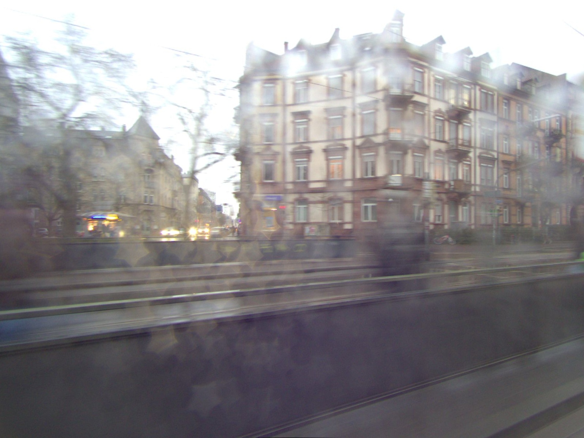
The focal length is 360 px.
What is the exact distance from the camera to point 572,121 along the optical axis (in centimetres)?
538

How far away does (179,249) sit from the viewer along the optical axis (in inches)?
450

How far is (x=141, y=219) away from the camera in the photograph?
2532 inches

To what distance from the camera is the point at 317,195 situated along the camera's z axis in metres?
33.6

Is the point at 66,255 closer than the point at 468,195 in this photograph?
Yes

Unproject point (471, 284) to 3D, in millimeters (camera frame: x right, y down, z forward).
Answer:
(1619, 565, 3217)

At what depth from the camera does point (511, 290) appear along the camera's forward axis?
3.47 metres

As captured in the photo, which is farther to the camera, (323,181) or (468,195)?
(468,195)

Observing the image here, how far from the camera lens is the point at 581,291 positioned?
13.9ft

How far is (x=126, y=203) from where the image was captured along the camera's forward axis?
62376 mm

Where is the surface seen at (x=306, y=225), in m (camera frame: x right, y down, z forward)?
(1.38, 0.60, 33.33)

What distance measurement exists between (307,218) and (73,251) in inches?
1256

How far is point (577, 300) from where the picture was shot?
436cm

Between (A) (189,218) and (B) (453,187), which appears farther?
(B) (453,187)

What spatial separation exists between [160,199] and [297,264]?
2453 inches

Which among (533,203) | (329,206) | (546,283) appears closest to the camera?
(546,283)

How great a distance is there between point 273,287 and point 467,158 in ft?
97.9

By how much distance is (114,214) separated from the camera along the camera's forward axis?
1769 inches

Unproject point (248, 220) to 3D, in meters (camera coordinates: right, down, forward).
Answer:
(-3.77, 0.10, 31.32)

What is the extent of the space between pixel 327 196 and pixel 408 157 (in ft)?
25.3

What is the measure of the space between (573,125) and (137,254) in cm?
1066

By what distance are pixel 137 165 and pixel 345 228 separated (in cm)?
4524

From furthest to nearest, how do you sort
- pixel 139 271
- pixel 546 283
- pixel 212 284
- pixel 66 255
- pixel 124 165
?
pixel 124 165
pixel 212 284
pixel 139 271
pixel 546 283
pixel 66 255
